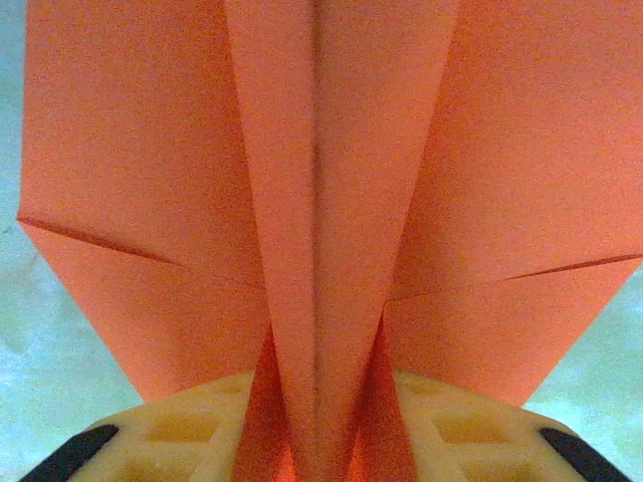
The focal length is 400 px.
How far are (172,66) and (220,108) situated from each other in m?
0.012

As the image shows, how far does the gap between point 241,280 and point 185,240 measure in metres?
0.015

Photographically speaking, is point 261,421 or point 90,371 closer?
point 261,421

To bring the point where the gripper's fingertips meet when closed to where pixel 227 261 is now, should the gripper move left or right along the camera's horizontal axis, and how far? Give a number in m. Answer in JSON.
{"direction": "left", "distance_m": 0.022}

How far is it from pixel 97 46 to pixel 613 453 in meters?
0.149

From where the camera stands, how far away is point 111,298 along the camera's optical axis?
0.089 meters

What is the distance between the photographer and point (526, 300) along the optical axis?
86mm

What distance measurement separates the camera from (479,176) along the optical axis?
0.263 feet

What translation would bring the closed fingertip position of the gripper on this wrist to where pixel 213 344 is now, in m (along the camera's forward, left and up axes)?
(-0.005, 0.026, 0.006)

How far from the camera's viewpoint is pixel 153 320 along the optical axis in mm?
90

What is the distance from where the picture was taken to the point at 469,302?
86 millimetres

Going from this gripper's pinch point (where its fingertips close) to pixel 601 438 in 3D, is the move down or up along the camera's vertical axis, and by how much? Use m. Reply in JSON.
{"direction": "down", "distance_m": 0.019}

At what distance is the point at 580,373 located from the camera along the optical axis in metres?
0.092

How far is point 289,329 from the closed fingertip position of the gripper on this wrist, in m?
0.029

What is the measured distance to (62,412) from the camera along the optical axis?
9.7 centimetres

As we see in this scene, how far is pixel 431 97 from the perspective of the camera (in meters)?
0.070

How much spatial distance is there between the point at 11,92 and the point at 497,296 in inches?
4.34

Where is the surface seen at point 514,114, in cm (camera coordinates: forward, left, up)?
(7.7, -3.8, 2.5)

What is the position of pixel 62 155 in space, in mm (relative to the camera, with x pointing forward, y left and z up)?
(82, 54, 18)

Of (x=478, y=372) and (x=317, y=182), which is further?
(x=478, y=372)

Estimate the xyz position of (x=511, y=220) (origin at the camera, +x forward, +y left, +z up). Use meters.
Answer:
(0.082, -0.040, 0.004)

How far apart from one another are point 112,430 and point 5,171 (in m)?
0.060

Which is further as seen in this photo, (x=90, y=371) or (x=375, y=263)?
(x=90, y=371)

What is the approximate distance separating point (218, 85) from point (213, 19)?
0.012 meters

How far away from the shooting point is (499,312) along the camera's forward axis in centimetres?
8.6
